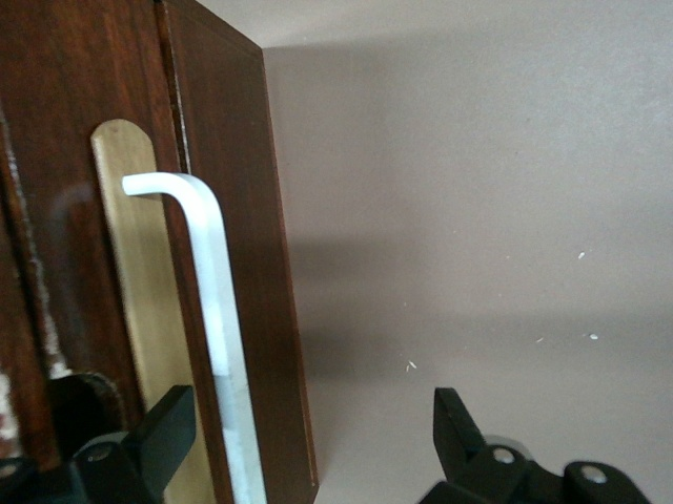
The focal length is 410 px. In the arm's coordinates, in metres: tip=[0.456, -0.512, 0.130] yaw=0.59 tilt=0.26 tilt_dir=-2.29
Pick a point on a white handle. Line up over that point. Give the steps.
White handle: at (195, 196)
Where the gripper would land: (373, 312)
Error right in the picture ≈ -0.034 m
Error up in the picture ≈ 0.087 m
Picture right, in the arm's axes = (cos(yaw), sin(yaw)) = (cos(0.59), sin(0.59)) = (0.831, 0.556)
Picture up, in the arm's axes = (-sin(yaw), cos(yaw)) = (-0.556, 0.831)
Move = error right · picture right + error up · picture up = -0.034 · (0.831, 0.556) + 0.087 · (-0.556, 0.831) = (-0.077, 0.053) m
New position = tip + move = (0.456, -0.512) + (-0.077, 0.053) = (0.379, -0.459) m
Length of the move = √((-0.077)² + 0.053²) = 0.093 m
Lined up to begin with (within 0.02 m)? 0.093 ≥ 0.02, so no
